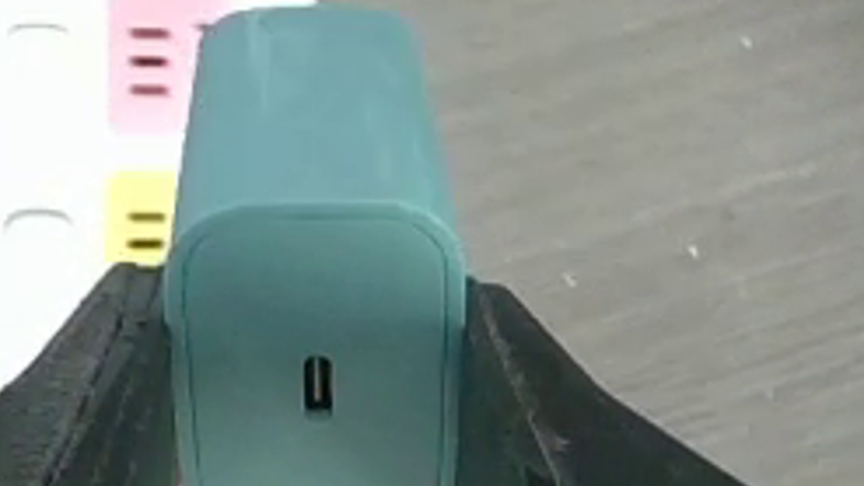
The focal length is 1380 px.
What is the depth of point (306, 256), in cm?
12.1
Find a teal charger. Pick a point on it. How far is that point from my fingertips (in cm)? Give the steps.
Where the fingertips would meet: at (315, 298), depth ≈ 14.9 cm
Teal charger: at (316, 277), depth ≈ 12.2 cm
Ahead = object depth - fingertip depth = 12.2 - 14.9 = -2.7 cm
Right of the fingertips ≈ 0.1 cm
Down from the fingertips ≈ -0.5 cm
Total distance = sqrt(ahead^2 + right^2 + down^2) = sqrt((-2.7)^2 + 0.1^2 + (-0.5)^2) = 2.7 cm
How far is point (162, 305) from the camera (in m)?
0.126
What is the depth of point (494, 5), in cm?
34.5
